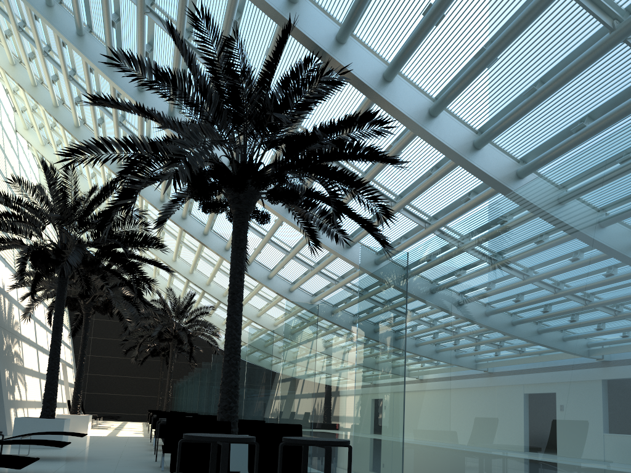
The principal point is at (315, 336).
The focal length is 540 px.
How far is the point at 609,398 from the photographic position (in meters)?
2.87

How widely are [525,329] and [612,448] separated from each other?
0.99 metres

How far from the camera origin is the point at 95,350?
35.8 metres

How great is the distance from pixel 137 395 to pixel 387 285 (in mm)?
33888

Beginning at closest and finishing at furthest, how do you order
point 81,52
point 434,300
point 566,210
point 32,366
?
point 566,210, point 434,300, point 81,52, point 32,366

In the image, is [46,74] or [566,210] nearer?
[566,210]

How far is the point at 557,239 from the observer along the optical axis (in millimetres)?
3351

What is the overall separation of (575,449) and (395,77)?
766cm

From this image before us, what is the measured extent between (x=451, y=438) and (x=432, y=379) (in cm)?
58

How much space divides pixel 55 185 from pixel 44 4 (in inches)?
200

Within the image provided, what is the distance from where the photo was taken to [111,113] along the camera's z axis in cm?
1651

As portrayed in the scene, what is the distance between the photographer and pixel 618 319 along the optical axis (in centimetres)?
286

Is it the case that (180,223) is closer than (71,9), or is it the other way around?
(71,9)

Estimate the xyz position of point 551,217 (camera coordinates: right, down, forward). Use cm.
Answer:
(150, -76, 342)

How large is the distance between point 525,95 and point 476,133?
1447mm

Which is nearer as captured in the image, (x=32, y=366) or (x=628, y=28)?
(x=628, y=28)

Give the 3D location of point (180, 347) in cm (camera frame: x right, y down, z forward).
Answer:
(-837, 70, 3340)

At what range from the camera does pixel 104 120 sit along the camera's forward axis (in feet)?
58.7

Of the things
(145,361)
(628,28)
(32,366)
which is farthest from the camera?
(145,361)

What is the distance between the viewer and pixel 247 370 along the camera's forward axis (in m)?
10.4

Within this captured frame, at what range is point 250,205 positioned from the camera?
8.34m

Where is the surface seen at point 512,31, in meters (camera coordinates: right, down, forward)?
(2.59, -3.99, 7.03)

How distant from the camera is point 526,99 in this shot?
7.96m
